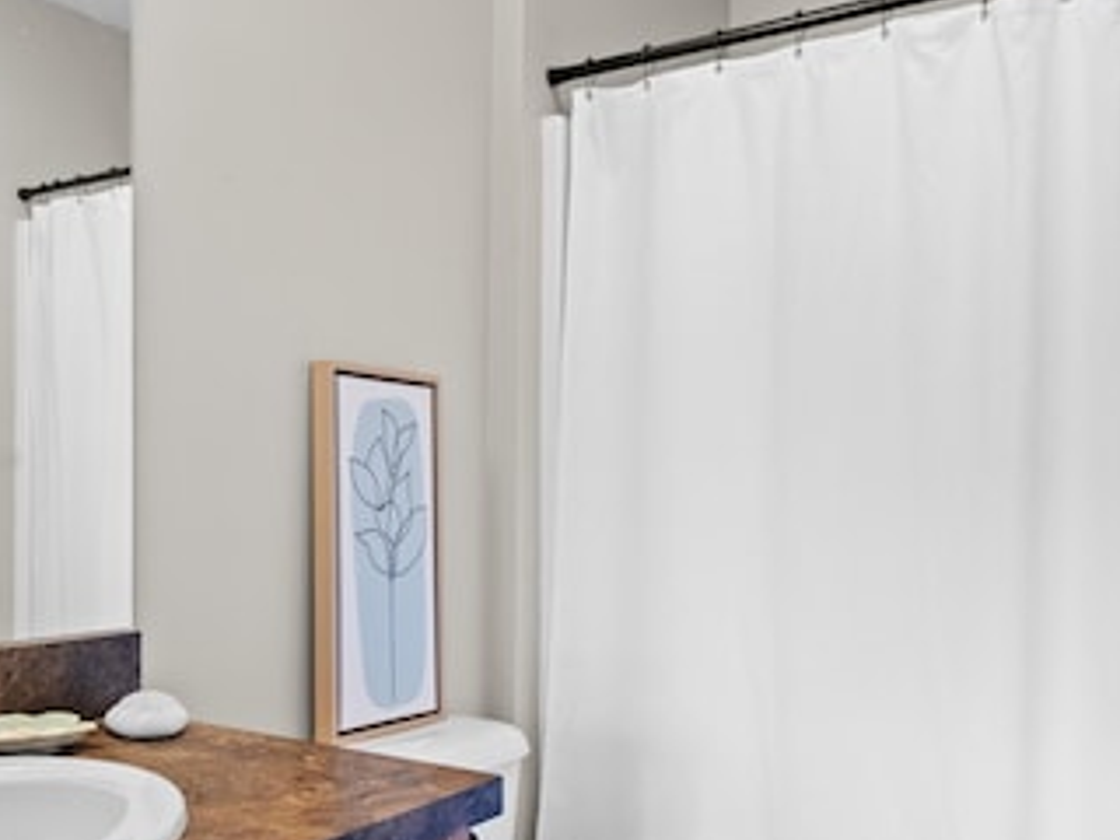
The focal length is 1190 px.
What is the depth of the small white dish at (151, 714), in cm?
138.9
